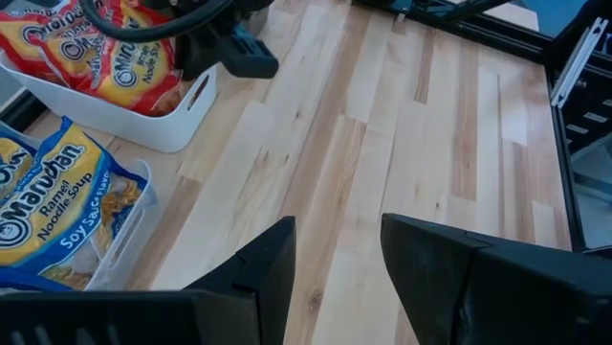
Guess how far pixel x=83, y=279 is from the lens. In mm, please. 259 millimeters
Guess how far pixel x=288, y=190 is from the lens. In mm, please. 398 millimeters
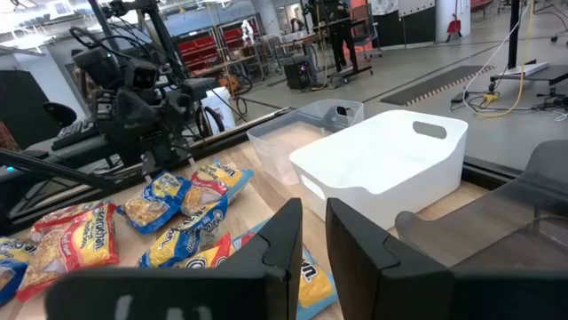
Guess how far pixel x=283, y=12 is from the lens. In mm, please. 4873 millimeters
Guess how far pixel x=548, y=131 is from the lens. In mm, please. 2082 millimeters
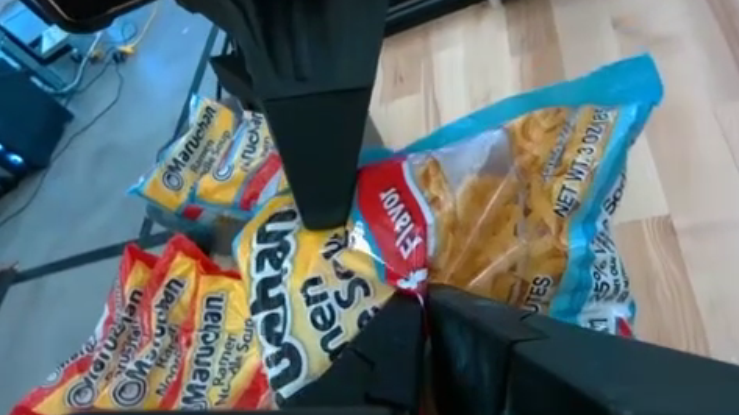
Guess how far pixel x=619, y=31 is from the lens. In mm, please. 430 millimeters
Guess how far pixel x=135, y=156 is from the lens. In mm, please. 2513 millimeters
